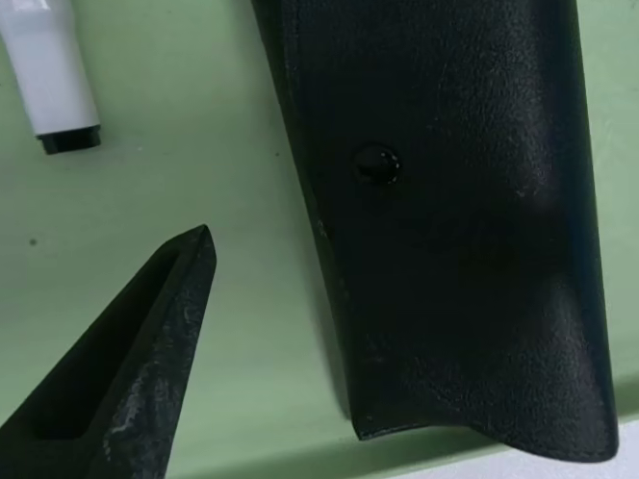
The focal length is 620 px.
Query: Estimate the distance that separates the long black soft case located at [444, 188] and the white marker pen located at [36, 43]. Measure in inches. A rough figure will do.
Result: 4 inches
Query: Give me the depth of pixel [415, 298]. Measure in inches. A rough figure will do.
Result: 6 inches
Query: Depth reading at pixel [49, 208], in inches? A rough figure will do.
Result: 7 inches
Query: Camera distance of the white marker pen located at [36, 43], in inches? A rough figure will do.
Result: 6 inches
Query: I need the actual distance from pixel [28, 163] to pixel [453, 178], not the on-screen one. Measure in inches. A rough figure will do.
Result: 4 inches
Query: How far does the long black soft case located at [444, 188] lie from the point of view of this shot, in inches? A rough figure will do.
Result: 5 inches
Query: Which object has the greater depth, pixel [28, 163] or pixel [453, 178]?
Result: pixel [28, 163]
